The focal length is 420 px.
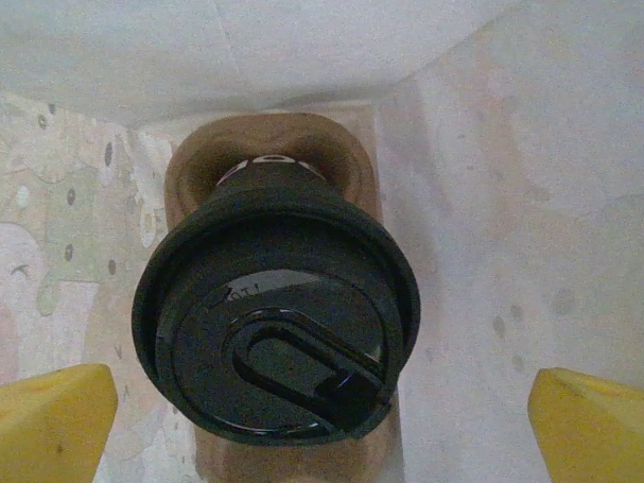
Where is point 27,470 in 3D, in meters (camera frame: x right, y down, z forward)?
(-0.049, 0.038, 0.068)

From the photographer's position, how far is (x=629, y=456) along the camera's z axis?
6.7cm

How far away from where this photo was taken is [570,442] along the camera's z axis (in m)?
0.081

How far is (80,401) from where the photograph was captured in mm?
82

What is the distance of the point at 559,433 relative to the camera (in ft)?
0.278

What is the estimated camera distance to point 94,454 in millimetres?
86

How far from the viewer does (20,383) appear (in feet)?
0.261

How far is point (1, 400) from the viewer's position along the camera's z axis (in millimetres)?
72

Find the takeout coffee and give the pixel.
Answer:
(276, 328)

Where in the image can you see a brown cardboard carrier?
[202,157]

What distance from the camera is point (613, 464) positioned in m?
0.070
